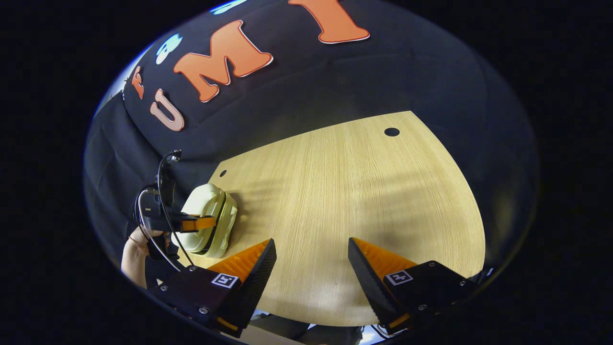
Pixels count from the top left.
What's the range from the camera to the point at (323, 149), in centimeters?
Looks like 54.7 centimeters.
Need to know the nearer one: the point at (257, 112) or the point at (329, 81).
That would be the point at (329, 81).
distance camera the point at (386, 136)
(in centimeters)
About 45.7 centimeters from the camera.
In this photo, does the point at (334, 159) lie less than 40 centimeters from the point the shot was taken from?
No.
